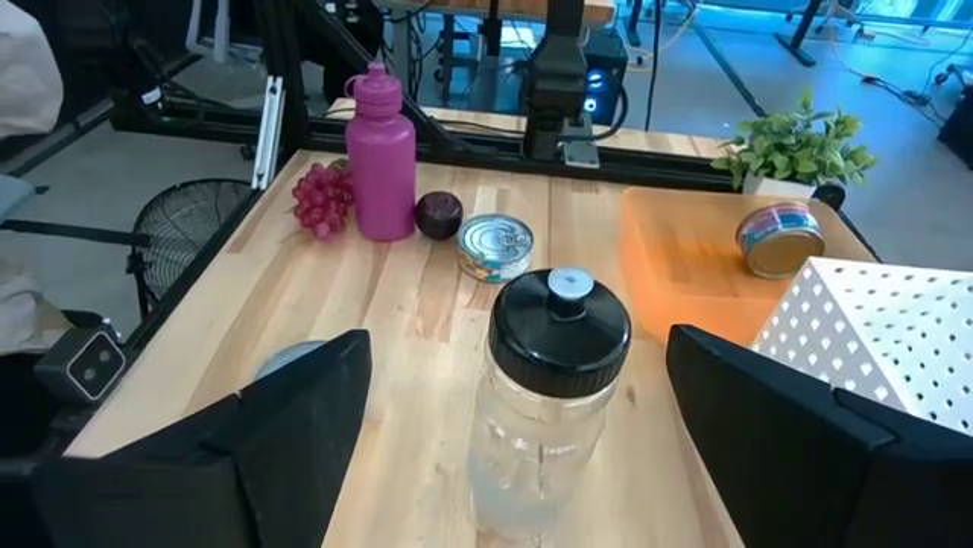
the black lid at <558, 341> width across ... 64 millimetres
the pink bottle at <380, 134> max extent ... 194 millimetres
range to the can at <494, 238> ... 551 millimetres
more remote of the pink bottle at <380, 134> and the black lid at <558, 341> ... the pink bottle
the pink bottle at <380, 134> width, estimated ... 70 millimetres
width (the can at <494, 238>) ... 78 millimetres
